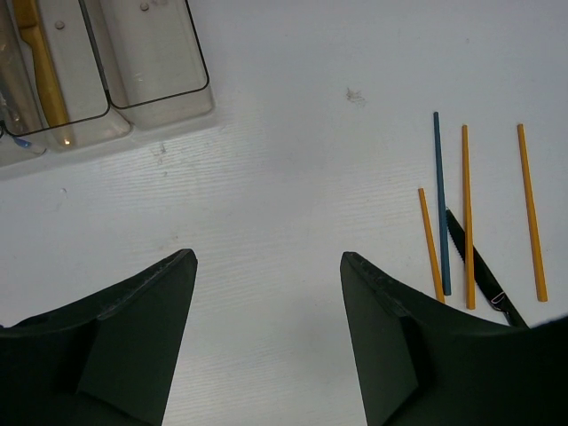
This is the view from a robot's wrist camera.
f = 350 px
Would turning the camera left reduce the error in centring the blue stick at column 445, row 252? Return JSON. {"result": "no"}
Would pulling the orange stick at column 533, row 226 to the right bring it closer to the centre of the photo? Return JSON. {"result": "no"}
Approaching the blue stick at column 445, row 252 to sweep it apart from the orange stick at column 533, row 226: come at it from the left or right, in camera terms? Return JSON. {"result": "right"}
